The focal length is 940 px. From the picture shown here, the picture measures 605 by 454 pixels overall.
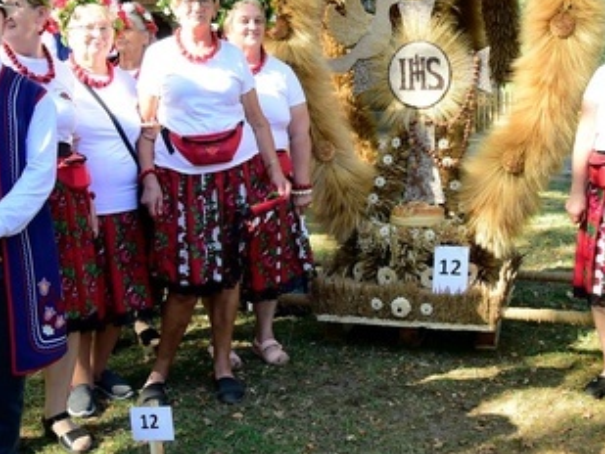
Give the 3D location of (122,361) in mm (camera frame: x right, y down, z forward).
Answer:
(-929, 692, 5060)

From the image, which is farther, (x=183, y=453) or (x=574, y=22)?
(x=574, y=22)

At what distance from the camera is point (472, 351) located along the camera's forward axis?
5.07m

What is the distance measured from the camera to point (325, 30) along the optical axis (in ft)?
17.2

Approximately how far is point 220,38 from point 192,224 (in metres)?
0.87

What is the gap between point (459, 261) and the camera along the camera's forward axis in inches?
192

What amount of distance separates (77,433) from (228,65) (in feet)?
5.43

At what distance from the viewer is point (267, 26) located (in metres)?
4.85

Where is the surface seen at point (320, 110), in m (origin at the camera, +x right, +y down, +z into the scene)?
(0.10, -0.63, 5.04)

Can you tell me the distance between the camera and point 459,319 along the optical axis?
4.92m

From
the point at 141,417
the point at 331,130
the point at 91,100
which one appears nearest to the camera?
the point at 141,417

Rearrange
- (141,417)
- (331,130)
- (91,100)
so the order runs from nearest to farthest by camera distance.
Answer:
(141,417), (91,100), (331,130)

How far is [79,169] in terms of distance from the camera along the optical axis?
3.86m

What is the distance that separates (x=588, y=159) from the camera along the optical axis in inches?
167

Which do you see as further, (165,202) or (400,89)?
(400,89)

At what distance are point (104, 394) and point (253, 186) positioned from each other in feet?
3.83

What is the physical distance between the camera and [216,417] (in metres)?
4.19

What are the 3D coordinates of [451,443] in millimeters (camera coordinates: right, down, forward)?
(618, 889, 3893)

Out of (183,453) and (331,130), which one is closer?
(183,453)

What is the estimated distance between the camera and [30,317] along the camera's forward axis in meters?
3.16

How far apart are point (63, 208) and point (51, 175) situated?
80cm

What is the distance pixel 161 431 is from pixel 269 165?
154cm

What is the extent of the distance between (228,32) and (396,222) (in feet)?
4.56
